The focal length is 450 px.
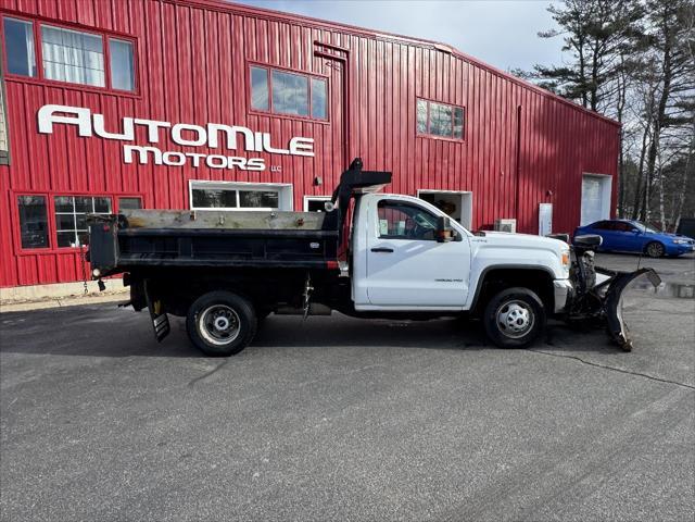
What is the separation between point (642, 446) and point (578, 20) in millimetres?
34185

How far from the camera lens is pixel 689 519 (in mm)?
2531

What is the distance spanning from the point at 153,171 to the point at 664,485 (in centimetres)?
1105

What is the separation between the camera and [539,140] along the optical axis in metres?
18.0

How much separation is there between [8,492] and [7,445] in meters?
0.77

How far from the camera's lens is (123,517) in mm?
2625

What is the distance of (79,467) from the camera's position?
3174 millimetres

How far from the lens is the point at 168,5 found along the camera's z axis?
10766 mm

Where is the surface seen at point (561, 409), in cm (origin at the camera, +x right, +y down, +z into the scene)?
(189, 131, 399)

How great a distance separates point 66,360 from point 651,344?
24.7 ft

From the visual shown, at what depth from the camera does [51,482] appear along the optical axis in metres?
2.99

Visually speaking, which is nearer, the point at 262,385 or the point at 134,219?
the point at 262,385

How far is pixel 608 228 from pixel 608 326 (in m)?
15.2

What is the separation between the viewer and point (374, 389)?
4512 mm

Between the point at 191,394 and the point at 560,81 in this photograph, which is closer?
the point at 191,394

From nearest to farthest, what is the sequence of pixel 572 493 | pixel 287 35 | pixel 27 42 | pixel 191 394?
pixel 572 493 → pixel 191 394 → pixel 27 42 → pixel 287 35

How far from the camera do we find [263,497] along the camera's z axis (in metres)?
2.80

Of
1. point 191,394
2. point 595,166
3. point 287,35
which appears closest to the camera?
point 191,394

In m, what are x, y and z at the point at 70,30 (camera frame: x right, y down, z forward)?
(-6.10, -5.05, 9.93)

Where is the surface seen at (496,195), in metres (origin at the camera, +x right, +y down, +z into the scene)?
(5.62, -2.47, 17.02)

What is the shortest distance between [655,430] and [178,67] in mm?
11606

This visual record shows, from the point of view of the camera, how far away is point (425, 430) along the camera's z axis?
12.0ft

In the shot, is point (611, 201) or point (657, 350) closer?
point (657, 350)
